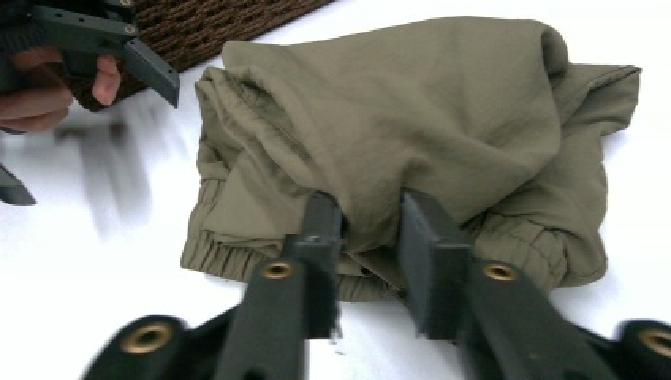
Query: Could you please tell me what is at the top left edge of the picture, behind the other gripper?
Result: It is a dark brown item with a woven, ribbed texture.
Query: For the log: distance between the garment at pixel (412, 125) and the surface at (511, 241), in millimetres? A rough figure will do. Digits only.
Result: 46
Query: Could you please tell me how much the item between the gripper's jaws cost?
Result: I'm afraid the photo can't tell me its price.
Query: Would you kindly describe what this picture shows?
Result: A black gripper reaches towards a crumpled olive-green garment with elasticated edges on a white surface, while a hand and another black gripper are visible at the upper left beside a brown woven item.
